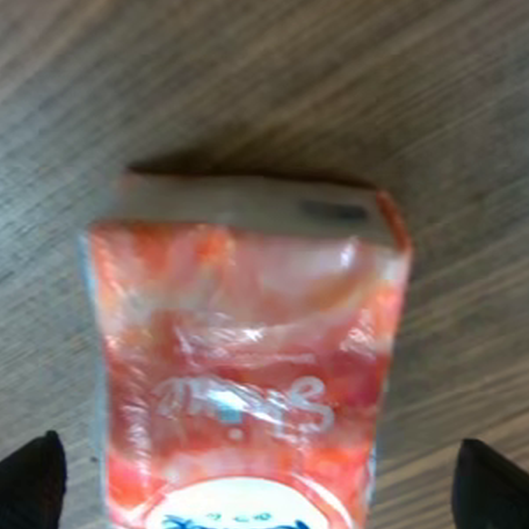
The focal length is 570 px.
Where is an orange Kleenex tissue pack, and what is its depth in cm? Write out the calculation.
Location: (250, 266)
Opposite edges: (106, 358), (389, 366)
Apparent size = √((389 - 106)² + (366 - 358)²) = 283 px
Real size ≈ 4.8 cm
Depth = focal length × real size / apparent size = 570 × 4.8 / 283 = 9.7 cm
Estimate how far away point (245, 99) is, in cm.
10.3
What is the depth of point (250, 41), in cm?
9.9
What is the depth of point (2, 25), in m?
0.100
